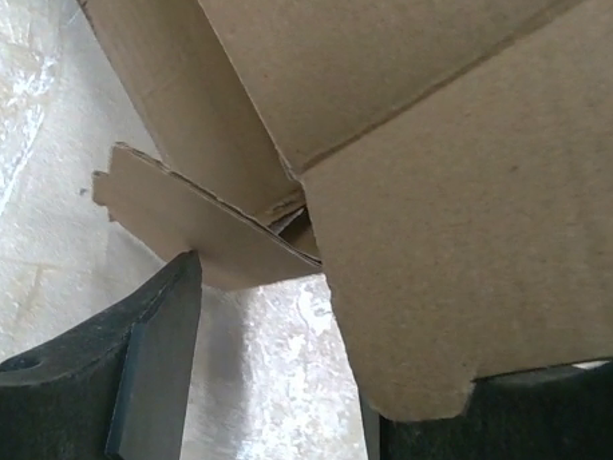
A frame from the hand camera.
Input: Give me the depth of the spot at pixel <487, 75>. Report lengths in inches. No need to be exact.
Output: 3 in
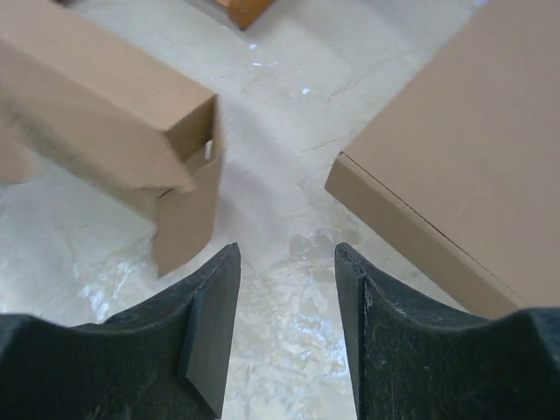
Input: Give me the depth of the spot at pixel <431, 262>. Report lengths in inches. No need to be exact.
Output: 10 in
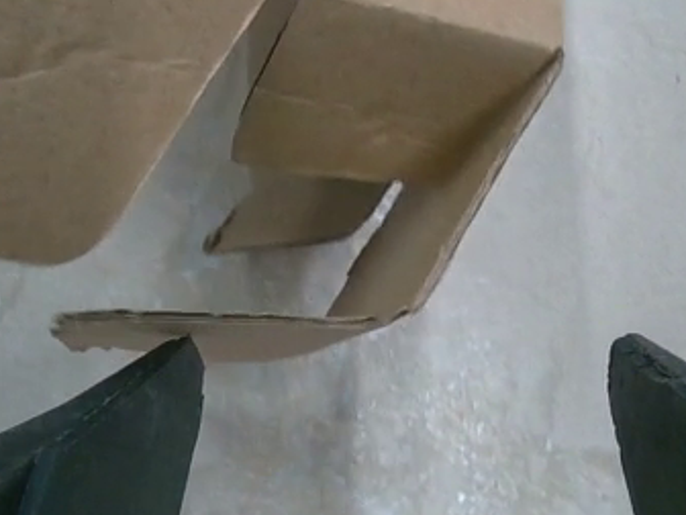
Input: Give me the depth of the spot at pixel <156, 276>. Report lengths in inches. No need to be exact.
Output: 9 in
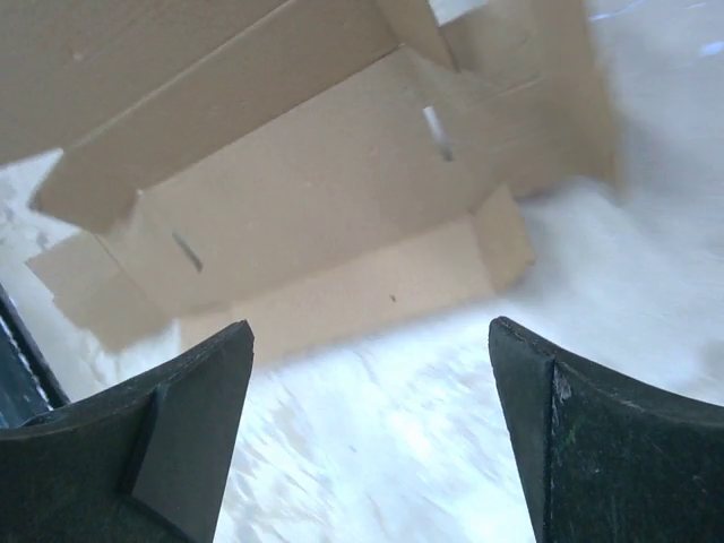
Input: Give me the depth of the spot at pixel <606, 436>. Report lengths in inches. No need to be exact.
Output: 3 in
